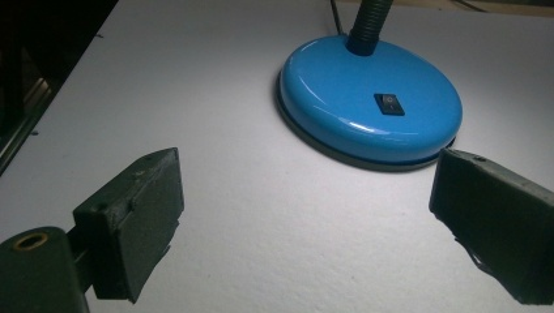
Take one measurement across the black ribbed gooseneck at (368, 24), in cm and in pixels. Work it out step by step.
Physical span ~ 2.0 cm
Edges: (356, 20), (380, 29)
Span in pixels = sqrt((380 - 356)**2 + (29 - 20)**2) = 26 px
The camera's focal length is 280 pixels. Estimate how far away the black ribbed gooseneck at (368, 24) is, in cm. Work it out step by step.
Distance = focal length * physical span / span in pixels = 280 * 2.0 / 26 = 21.5 cm
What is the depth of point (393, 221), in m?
0.160
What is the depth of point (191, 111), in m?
0.202
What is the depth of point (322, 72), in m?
0.210
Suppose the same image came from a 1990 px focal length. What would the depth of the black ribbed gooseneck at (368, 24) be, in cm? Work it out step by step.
Distance = focal length * physical span / span in pixels = 1990 * 2.0 / 26 = 153.1 cm
